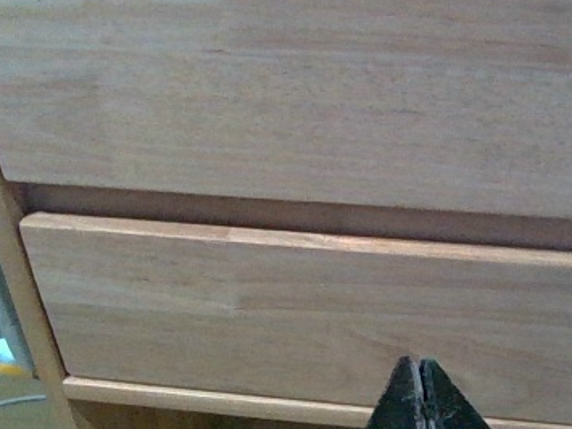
depth from camera for point (144, 47)
Reply in plain English.
It's about 34 cm away.
Point (566, 278) — depth? Reply in plain English.
Around 35 cm.
As seen in the photo, which lies farther from the camera: point (503, 395) or point (315, 39)? Reply in plain English.
Farther: point (503, 395)
